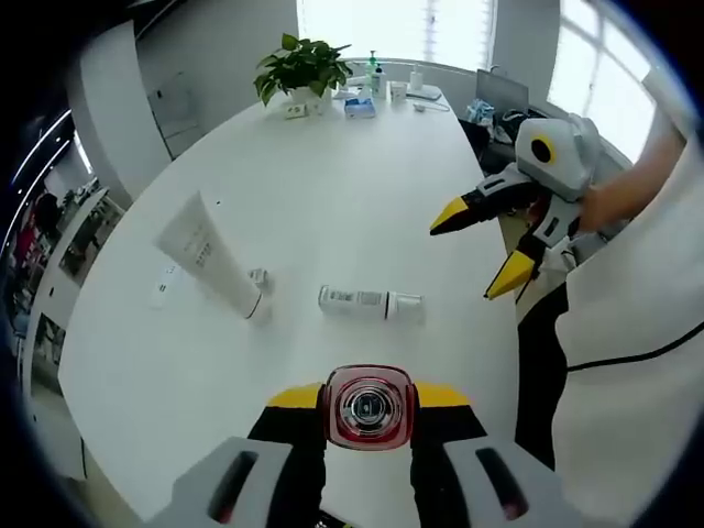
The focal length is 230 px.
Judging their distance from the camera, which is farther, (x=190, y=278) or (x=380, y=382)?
(x=190, y=278)

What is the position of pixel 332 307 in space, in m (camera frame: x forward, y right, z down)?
(0.274, -0.035, 0.034)

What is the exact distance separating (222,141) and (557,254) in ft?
3.39

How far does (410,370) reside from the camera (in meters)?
0.25

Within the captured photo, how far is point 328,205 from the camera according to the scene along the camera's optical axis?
406 millimetres

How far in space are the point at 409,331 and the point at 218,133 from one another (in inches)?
44.02

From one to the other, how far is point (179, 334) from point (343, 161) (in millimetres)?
489

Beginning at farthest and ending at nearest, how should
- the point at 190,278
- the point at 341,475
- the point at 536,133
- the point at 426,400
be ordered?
the point at 190,278 → the point at 341,475 → the point at 536,133 → the point at 426,400

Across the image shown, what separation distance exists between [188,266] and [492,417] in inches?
13.94

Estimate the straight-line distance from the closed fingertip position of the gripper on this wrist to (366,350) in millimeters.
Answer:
148

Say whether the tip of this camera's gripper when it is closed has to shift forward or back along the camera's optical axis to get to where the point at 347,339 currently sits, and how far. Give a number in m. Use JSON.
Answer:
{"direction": "forward", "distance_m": 0.151}

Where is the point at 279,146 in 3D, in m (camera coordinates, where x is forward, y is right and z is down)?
(0.567, -0.240, -0.382)

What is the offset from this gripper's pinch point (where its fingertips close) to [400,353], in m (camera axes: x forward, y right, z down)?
(0.140, 0.048, 0.039)

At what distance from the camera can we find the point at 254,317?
292 millimetres

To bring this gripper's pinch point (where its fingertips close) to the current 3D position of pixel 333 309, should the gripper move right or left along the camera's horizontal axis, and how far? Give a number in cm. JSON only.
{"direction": "left", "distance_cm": 3.2}

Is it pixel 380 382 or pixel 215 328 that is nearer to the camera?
pixel 380 382

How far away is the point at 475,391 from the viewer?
9.16 inches

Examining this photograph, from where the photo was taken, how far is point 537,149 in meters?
0.14

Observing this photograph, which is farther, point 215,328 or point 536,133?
point 215,328

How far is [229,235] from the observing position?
0.38 meters

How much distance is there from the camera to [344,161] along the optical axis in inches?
19.43

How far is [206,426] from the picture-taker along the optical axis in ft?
0.68

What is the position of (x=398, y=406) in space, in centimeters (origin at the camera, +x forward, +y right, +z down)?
(8.7, 1.5, 5.4)

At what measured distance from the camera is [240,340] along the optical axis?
0.27 m

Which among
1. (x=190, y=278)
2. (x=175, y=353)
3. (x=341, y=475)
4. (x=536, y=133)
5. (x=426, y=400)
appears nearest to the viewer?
(x=426, y=400)

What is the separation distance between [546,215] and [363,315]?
0.743ft

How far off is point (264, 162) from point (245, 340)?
471 mm
